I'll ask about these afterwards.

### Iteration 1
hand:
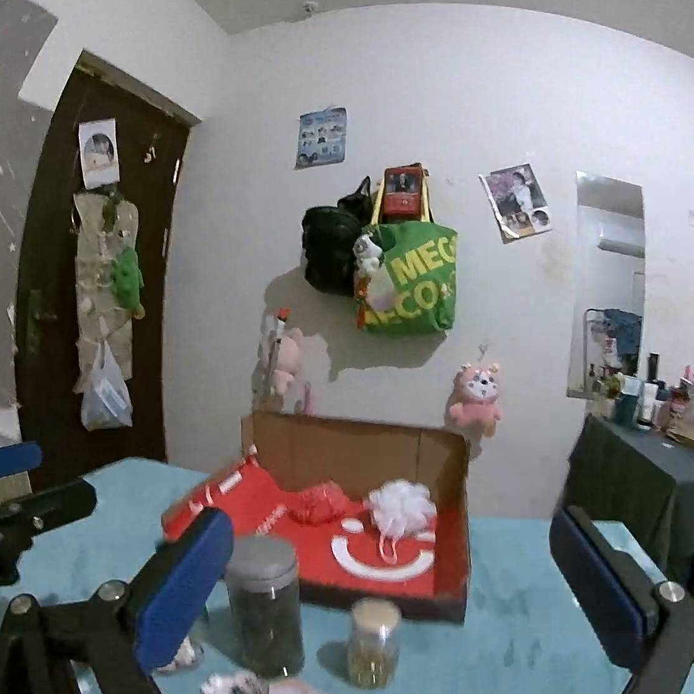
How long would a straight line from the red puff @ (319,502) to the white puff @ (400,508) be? ~11 centimeters

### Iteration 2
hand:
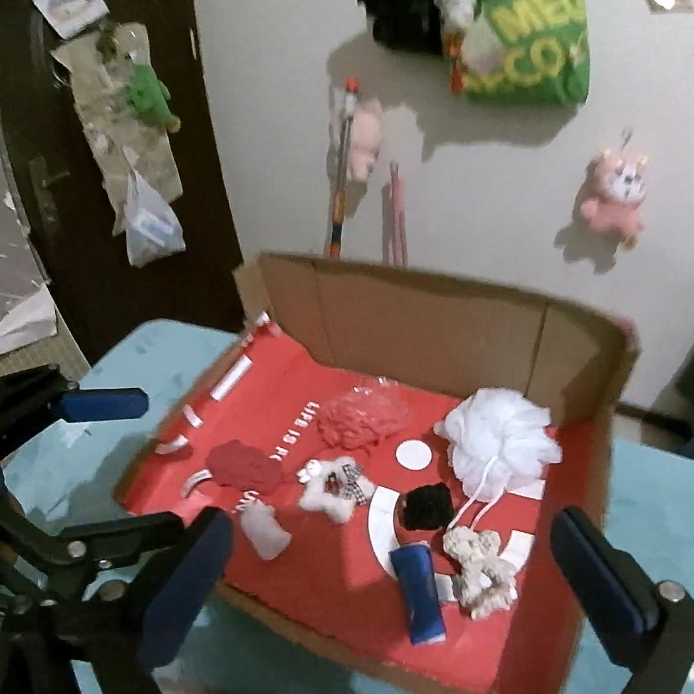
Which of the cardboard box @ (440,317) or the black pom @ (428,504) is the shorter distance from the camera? The nearer one is the black pom.
